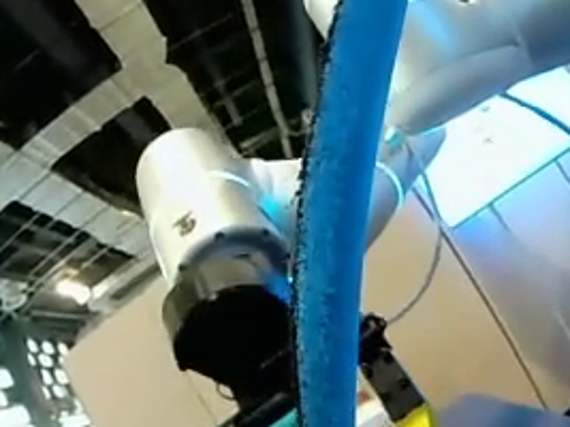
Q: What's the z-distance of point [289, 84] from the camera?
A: The z-distance from the camera to point [289, 84] is 641.9 cm.
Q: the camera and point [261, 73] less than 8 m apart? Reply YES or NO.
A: YES
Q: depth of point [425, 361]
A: Measured from the camera, point [425, 361] is 197.0 cm away.
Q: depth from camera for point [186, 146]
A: The depth of point [186, 146] is 40.9 cm.
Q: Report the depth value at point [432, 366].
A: In this image, the depth of point [432, 366] is roughly 195.8 cm.
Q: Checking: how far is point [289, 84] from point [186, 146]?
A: Measured point to point, point [289, 84] and point [186, 146] are 628.3 cm apart.
